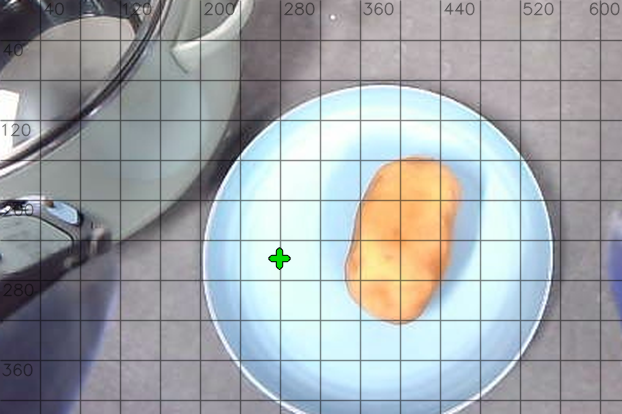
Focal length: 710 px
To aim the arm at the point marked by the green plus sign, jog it 53 mm left and 164 mm down.
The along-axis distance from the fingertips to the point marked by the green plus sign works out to 251 mm.
